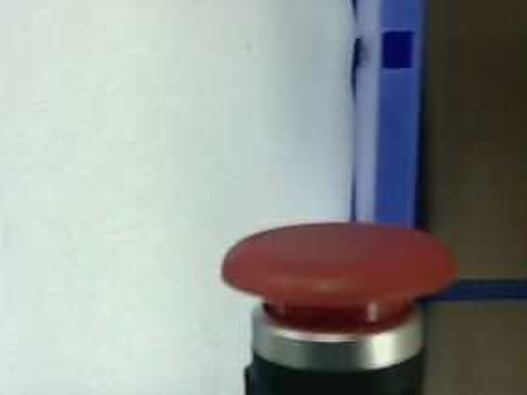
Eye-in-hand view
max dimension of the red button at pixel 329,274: 3.8cm
